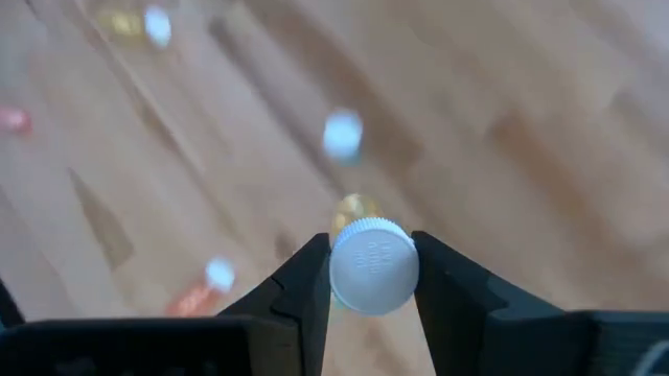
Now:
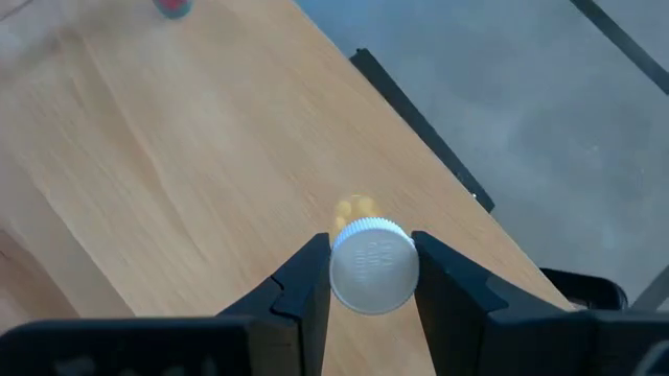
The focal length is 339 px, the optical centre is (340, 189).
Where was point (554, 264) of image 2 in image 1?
out of view
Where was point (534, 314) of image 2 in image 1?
on the gripper
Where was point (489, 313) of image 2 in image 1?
on the gripper
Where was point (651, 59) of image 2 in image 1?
out of view
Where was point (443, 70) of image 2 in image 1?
out of view
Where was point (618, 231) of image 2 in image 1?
out of view
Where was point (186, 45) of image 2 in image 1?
out of view
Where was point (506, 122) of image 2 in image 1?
out of view
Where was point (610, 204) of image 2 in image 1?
out of view
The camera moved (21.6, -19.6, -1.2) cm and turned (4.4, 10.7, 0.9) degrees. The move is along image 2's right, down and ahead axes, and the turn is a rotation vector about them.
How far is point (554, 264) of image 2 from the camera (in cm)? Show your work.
Same point in image 1: out of view, so can't triangulate
Estimated depth ≈ 118.2 cm
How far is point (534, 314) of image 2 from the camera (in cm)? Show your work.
Same point in image 1: it moves with the camera, so can't triangulate
Estimated depth ≈ 5.8 cm
